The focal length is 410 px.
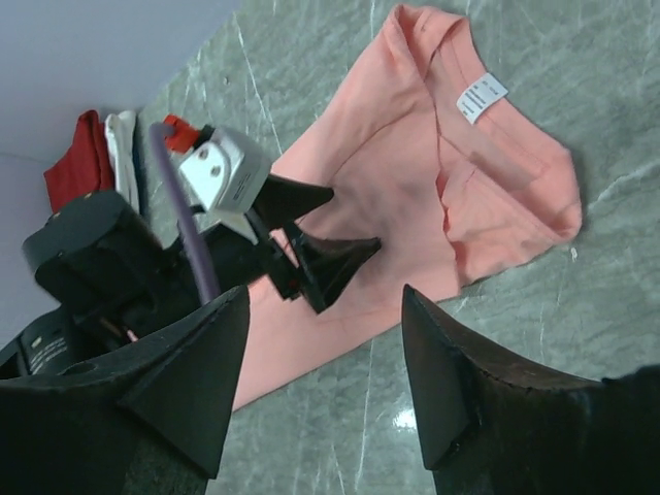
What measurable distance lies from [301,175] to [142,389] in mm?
386

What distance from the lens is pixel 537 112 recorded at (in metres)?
0.294

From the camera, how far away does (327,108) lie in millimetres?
404

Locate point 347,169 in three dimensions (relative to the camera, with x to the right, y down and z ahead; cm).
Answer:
(0.9, -7.6, 40.9)

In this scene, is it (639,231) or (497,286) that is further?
(497,286)

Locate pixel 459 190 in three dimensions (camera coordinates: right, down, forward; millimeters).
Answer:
(99, -45, 330)

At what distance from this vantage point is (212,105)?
1.882ft

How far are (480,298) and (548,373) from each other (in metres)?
0.258

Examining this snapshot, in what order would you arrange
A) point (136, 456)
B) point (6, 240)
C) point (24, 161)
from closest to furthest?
1. point (136, 456)
2. point (6, 240)
3. point (24, 161)

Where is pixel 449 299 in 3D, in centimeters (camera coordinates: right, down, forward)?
(9.1, 4.5, 33.5)

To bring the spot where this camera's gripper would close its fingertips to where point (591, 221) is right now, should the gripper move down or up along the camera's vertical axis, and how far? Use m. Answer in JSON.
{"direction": "up", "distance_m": 0.035}

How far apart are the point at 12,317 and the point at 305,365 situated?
0.649 m

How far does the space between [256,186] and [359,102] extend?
0.543 feet

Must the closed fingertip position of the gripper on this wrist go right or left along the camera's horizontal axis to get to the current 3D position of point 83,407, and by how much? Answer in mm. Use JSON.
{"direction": "left", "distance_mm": 29}

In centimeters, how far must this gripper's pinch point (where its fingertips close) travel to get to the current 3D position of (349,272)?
20.4

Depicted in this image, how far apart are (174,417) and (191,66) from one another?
646 mm

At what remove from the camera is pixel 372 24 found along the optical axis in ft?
1.291

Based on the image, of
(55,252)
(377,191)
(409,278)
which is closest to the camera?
(55,252)

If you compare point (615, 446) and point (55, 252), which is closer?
point (615, 446)

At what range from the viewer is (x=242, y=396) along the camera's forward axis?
1.666 feet

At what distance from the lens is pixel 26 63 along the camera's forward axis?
57.9 centimetres

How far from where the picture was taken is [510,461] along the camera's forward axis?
59mm

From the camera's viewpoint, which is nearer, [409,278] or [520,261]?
[520,261]

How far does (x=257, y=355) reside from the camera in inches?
19.37

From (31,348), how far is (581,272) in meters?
0.382

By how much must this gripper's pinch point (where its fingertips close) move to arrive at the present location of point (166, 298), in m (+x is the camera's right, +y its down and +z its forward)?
(-0.119, 0.020, 0.144)

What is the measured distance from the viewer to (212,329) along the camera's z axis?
0.106m
